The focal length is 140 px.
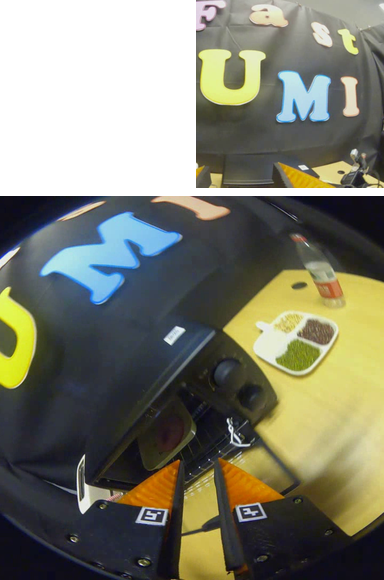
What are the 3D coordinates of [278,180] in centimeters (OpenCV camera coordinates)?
(-0.3, 9.5, 11.2)

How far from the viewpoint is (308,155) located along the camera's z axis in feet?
2.674

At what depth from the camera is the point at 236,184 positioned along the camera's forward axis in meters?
0.311

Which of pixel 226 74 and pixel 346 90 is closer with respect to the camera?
pixel 226 74

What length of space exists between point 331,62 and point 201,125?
3.115ft

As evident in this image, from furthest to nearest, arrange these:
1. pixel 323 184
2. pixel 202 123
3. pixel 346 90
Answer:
1. pixel 346 90
2. pixel 202 123
3. pixel 323 184

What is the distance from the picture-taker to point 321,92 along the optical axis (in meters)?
0.866

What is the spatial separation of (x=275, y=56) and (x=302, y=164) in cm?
64.2

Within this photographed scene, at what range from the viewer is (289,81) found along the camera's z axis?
781 mm

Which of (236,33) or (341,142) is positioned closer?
(236,33)

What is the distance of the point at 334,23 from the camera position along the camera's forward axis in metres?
1.045

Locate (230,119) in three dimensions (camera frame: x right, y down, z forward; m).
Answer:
(-0.295, 0.149, 0.634)

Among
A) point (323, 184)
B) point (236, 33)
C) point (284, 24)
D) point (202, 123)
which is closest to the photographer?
point (323, 184)

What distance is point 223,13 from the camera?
67.2 cm

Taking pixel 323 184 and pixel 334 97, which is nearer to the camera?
pixel 323 184

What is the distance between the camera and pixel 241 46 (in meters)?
0.696

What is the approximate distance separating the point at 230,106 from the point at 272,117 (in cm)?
23.9

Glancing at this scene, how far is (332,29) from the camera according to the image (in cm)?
101.7

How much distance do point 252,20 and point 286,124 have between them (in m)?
0.749

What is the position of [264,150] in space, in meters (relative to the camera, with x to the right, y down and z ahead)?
(-0.125, 0.355, 0.700)

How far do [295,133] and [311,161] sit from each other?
27.6cm

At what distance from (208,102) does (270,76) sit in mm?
369

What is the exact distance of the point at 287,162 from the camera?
20.78 inches
